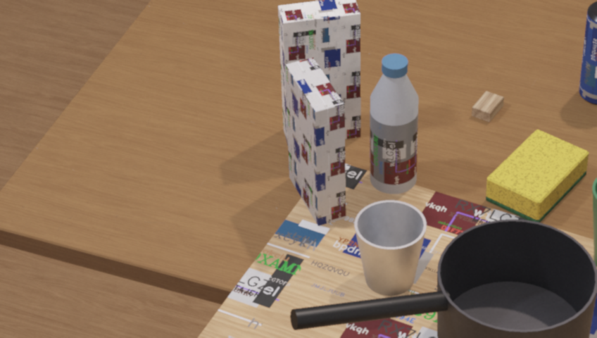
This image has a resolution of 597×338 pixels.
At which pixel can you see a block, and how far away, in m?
(487, 106), 2.111 m

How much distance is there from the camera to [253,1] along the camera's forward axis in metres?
2.326

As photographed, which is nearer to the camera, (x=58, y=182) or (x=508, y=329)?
(x=508, y=329)

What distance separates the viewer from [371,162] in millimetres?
2008

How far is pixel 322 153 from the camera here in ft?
6.245

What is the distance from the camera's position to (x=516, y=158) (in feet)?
6.568

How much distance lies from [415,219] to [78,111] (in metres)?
0.516

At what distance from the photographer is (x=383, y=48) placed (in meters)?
2.236

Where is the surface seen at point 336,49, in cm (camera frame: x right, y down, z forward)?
(4.5, -14.3, 200.1)

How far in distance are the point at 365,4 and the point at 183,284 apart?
1.891 ft

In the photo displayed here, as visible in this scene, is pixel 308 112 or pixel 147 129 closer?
pixel 308 112

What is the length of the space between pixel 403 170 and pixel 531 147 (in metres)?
0.161

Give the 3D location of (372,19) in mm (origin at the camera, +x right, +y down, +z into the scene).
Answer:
(102, -205, 2287)

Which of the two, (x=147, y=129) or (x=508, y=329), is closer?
(x=508, y=329)

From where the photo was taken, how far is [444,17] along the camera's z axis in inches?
89.99

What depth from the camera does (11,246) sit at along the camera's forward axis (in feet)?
6.565

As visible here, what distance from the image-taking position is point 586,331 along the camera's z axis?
1765 millimetres

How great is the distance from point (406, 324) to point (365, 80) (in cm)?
44.2

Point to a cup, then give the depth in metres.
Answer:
(390, 245), 1.911 metres
